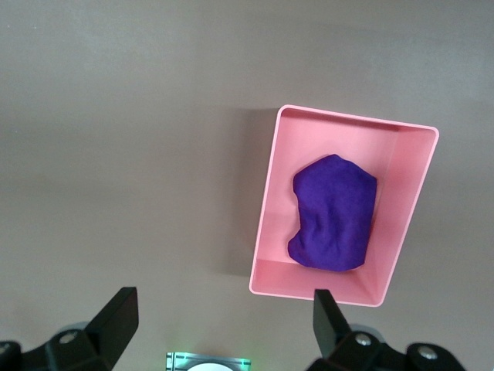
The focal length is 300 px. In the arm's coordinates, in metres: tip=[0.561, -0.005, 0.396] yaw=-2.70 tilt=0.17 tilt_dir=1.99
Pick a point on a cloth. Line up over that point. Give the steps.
Cloth: at (333, 212)
Spot straight below the gripper: (241, 158)
Gap right in the image ≈ 0.172 m
Gap up in the image ≈ -0.102 m
Image right, in the arm's axes = (cos(yaw), sin(yaw)) = (cos(-2.70), sin(-2.70)) = (-0.904, -0.427)
Image up, in the arm's axes = (-sin(yaw), cos(yaw)) = (0.427, -0.904)
Move = gap right × image right + gap up × image up = 0.172 × (-0.904, -0.427) + (-0.102) × (0.427, -0.904) = (-0.199, 0.019) m
Target = tip + move = (0.561, -0.005) + (-0.199, 0.019) = (0.362, 0.014) m
Length of the move = √((-0.199)² + 0.019²) = 0.200 m
Lined up already (within 0.02 m)? 0.200 ≥ 0.02, so no
